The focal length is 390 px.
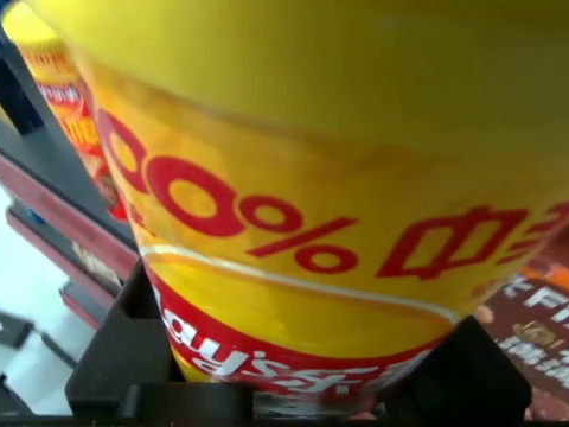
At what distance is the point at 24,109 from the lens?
1.545 feet

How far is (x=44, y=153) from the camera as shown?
1.585ft

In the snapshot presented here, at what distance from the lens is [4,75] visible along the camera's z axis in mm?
429

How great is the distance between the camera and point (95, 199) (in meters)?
0.434

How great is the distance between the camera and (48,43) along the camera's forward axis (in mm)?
229

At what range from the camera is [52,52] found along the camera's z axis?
9.21 inches

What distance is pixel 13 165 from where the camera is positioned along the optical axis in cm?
47.4

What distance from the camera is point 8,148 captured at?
19.29 inches

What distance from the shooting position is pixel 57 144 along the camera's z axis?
493 millimetres
